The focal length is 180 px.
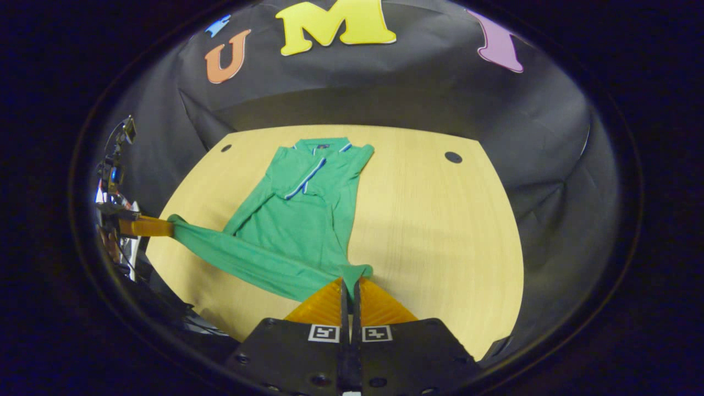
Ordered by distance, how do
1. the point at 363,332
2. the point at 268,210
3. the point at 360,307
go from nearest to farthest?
the point at 363,332 < the point at 360,307 < the point at 268,210

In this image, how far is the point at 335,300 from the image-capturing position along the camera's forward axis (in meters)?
0.101

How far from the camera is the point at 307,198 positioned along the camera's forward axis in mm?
308

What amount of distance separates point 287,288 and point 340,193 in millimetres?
197

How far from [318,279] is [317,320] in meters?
0.137

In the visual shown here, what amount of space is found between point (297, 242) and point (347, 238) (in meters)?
0.078

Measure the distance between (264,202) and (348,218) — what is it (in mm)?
167

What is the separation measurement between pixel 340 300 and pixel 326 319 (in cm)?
2.6

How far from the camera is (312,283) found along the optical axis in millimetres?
204

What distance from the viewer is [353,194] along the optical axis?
30.3 cm

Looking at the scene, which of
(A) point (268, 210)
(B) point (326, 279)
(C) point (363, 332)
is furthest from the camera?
(A) point (268, 210)

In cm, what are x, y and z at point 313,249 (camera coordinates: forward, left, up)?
(24.9, 6.0, -7.9)

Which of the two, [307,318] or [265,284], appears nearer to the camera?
[307,318]

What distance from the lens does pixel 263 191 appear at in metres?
0.321

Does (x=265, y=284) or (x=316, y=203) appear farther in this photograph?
(x=316, y=203)

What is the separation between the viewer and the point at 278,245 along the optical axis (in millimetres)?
251

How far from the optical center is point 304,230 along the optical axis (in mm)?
268

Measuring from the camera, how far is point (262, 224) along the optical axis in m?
0.275

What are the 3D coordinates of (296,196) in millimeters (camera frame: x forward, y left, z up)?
(311, 104, 12)

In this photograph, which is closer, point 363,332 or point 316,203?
point 363,332

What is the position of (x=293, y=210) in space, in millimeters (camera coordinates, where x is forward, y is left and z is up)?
(292, 104, -15)

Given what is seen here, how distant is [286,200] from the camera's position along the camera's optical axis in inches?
12.04

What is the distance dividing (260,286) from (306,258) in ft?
0.284
